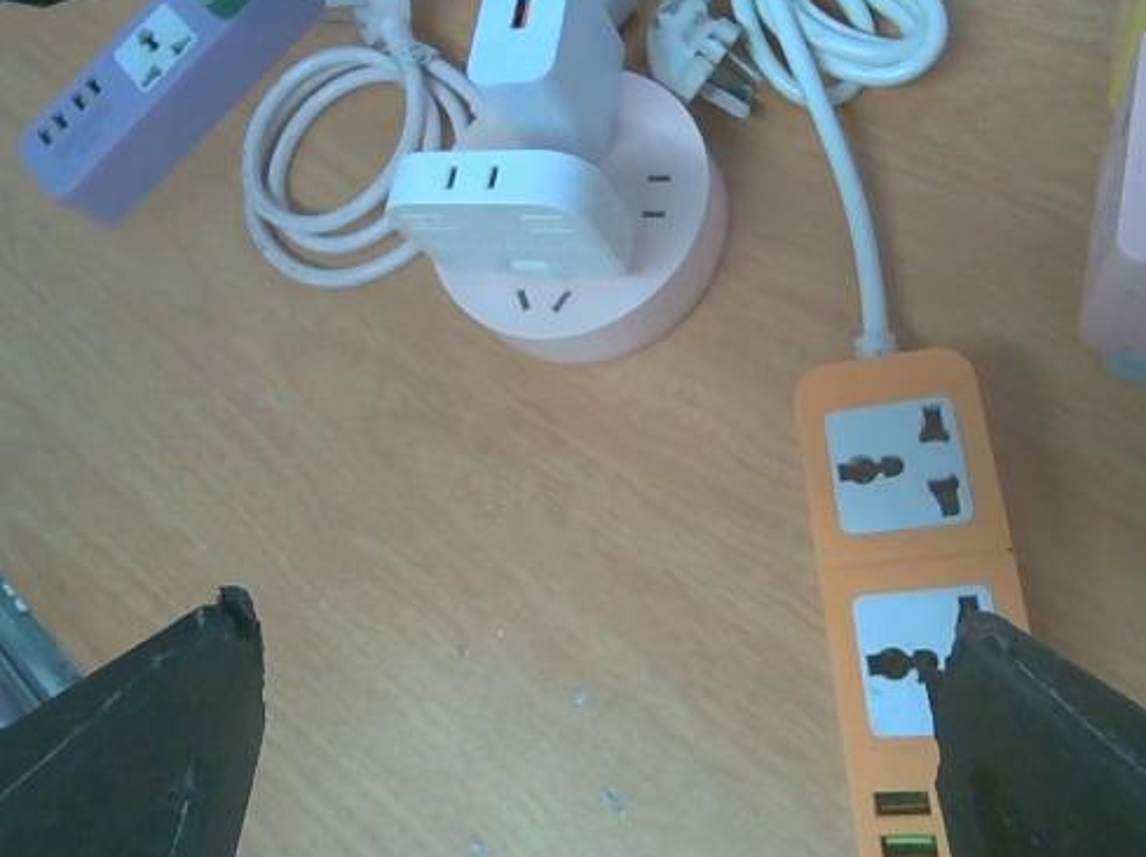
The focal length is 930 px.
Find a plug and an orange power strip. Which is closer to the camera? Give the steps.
Plug: at (697, 59), depth ≈ 30.3 cm
Orange power strip: at (905, 492), depth ≈ 24.1 cm
Comparison: 24.1 < 30.3
Closer to the camera: orange power strip
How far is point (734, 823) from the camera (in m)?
0.256
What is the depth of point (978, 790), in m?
0.087
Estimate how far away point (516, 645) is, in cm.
29.4
